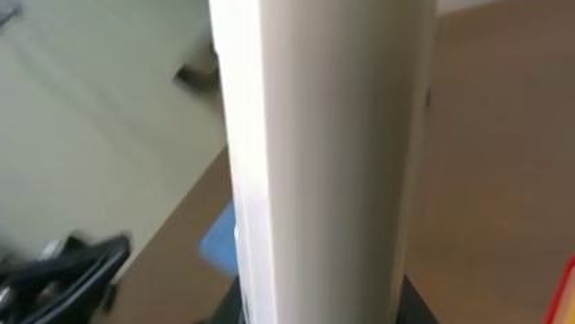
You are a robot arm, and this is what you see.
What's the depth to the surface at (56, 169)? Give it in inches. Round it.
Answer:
approximately 62 in
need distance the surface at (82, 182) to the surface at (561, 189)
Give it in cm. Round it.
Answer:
approximately 157 cm
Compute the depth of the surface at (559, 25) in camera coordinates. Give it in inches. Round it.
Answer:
approximately 19 in
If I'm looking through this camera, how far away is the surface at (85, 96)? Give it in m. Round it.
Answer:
approximately 1.61 m
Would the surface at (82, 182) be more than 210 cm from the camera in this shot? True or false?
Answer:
false
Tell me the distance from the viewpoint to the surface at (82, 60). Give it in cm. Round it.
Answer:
approximately 160 cm
